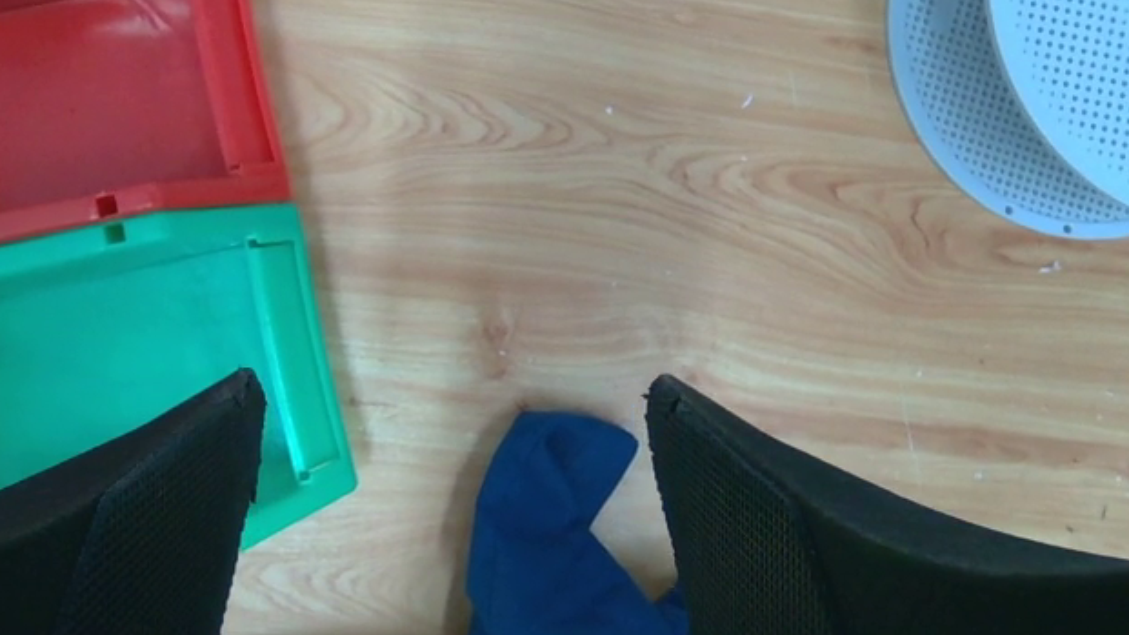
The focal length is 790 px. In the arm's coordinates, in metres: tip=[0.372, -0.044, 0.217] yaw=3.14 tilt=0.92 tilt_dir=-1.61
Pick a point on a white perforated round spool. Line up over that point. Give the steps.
White perforated round spool: pixel (989, 150)
Spot straight below the gripper: (435, 346)
Error right in the image ≈ 0.255 m
Error up in the image ≈ 0.095 m
Image right, in the arm's axes = (cos(yaw), sin(yaw)) = (cos(3.14), sin(3.14)) = (-1.000, 0.002)
Image up, in the arm's axes = (-sin(yaw), cos(yaw)) = (-0.002, -1.000)
Move = error right × image right + error up × image up = 0.255 × (-1.000, 0.002) + 0.095 × (-0.002, -1.000) = (-0.255, -0.094) m
New position = tip + move = (0.372, -0.044) + (-0.255, -0.094) = (0.117, -0.138) m
Length of the move = √((-0.255)² + (-0.094)²) = 0.272 m
Already lined up (within 0.02 m)? 0.272 ≥ 0.02, so no
